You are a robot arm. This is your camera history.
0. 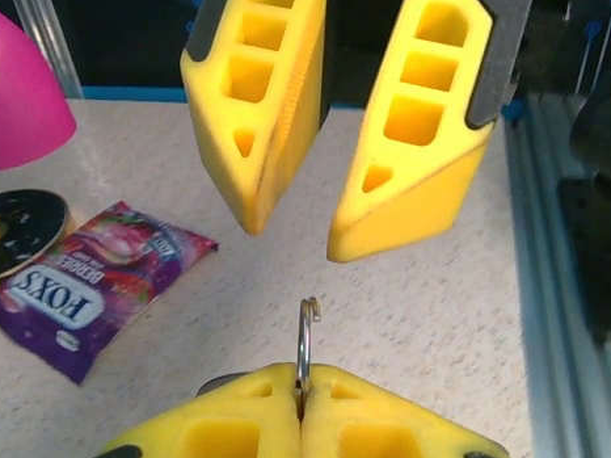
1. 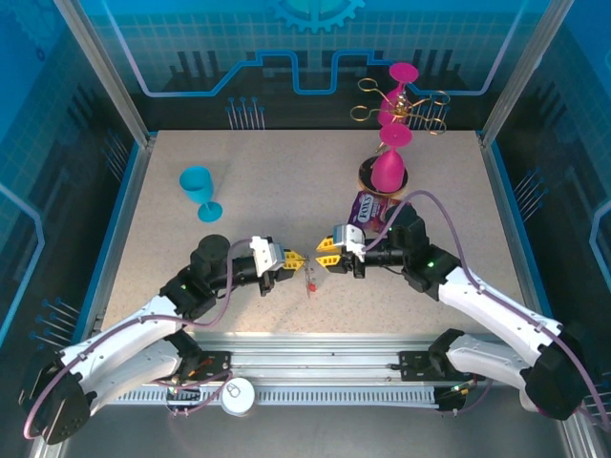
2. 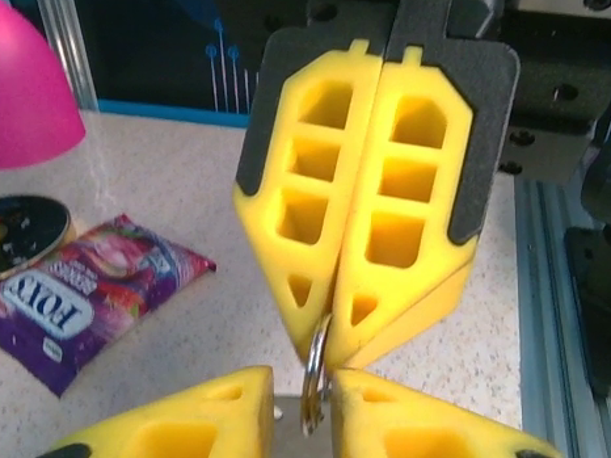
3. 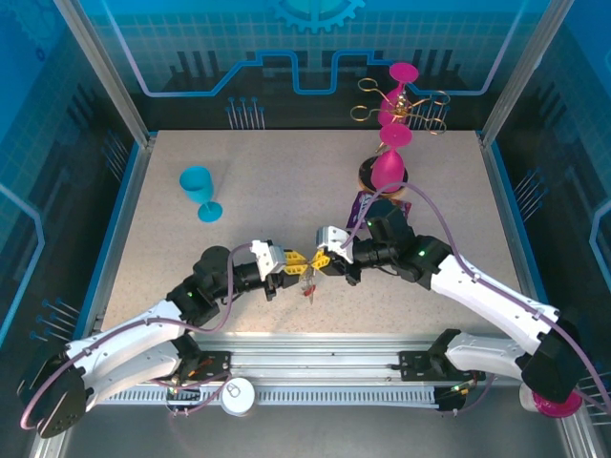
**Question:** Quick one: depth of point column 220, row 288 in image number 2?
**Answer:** 18 inches

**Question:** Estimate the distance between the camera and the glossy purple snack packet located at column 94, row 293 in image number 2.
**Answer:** 16 inches

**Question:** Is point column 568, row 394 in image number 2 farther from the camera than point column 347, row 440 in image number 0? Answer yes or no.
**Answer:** yes

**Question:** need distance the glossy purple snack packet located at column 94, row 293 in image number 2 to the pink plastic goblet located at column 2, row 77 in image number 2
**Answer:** 7 inches

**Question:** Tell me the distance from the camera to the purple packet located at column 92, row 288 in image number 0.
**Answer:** 16 inches

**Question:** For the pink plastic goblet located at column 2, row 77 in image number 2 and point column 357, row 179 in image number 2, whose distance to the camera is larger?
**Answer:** the pink plastic goblet located at column 2, row 77 in image number 2

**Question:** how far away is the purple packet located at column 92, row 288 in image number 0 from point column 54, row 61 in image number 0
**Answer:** 22 inches

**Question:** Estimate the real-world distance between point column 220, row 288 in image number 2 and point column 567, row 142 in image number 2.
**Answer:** 14 inches

